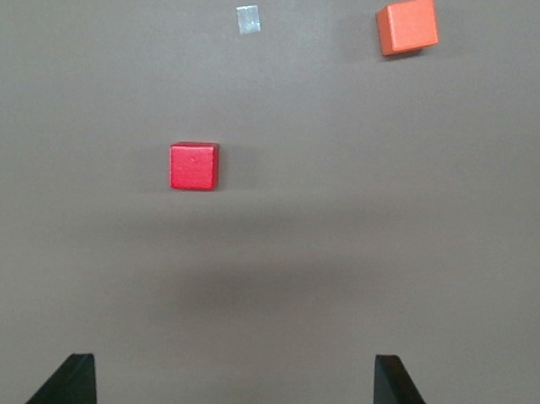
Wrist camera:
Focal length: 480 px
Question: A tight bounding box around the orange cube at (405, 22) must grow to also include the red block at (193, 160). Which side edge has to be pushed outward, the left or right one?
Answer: left

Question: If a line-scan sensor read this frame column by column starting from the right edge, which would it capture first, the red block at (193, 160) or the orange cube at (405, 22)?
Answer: the orange cube

